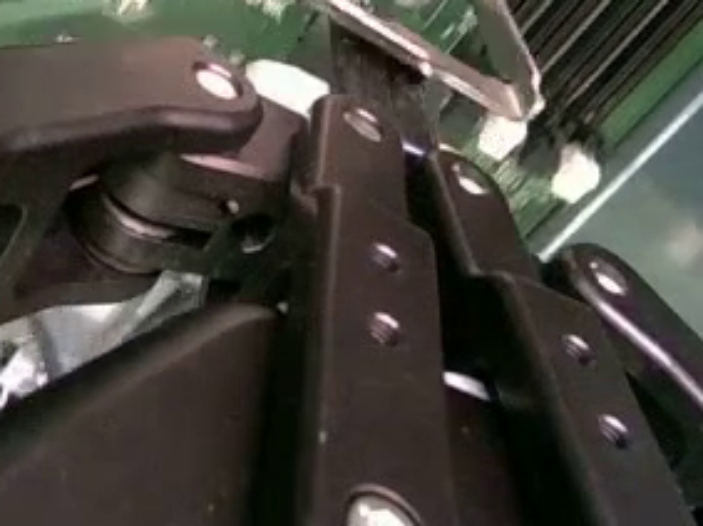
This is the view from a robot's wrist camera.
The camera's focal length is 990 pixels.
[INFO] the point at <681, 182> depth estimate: 20.9 cm
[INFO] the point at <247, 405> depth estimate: 7.9 cm
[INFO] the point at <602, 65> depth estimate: 21.2 cm
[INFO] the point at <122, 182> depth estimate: 11.0 cm
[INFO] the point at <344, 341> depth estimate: 8.0 cm
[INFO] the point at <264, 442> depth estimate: 7.6 cm
